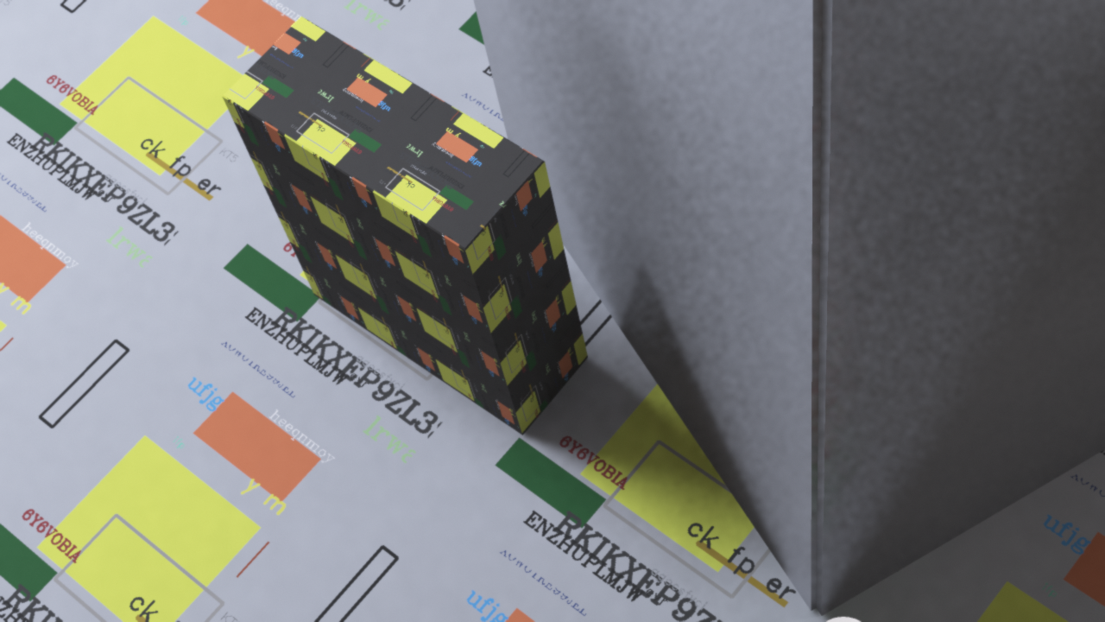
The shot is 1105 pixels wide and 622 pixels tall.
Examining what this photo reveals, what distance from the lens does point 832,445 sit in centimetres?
85.8

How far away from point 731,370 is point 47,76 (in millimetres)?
616

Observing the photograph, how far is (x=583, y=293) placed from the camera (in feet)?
3.842

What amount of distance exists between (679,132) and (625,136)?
96 millimetres

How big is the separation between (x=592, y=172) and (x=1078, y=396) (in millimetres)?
284

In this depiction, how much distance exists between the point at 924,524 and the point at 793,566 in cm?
7.5

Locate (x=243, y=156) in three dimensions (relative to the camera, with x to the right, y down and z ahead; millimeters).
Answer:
(-209, -104, 1255)

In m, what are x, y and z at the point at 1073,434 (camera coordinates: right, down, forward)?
(0.288, 0.068, 1.026)

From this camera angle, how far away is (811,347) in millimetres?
777

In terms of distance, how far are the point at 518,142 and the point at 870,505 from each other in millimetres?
344

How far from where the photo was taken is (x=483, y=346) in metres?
1.043

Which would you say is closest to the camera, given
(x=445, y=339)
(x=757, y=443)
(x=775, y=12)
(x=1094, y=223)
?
(x=775, y=12)

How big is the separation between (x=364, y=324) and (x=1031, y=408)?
0.424 meters

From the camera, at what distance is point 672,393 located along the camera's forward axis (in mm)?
1106

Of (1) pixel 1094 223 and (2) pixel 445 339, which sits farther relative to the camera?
(2) pixel 445 339

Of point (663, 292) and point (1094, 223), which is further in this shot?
point (663, 292)

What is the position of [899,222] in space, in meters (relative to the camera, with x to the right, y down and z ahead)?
(0.134, -0.034, 0.715)

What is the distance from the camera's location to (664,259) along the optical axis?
947 millimetres

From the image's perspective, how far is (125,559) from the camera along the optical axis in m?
1.119

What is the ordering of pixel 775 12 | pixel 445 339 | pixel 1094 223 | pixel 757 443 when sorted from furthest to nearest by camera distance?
pixel 445 339 → pixel 757 443 → pixel 1094 223 → pixel 775 12

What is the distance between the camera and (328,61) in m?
1.007

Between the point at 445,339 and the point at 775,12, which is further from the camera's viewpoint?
the point at 445,339

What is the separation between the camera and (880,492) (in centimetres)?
94.0
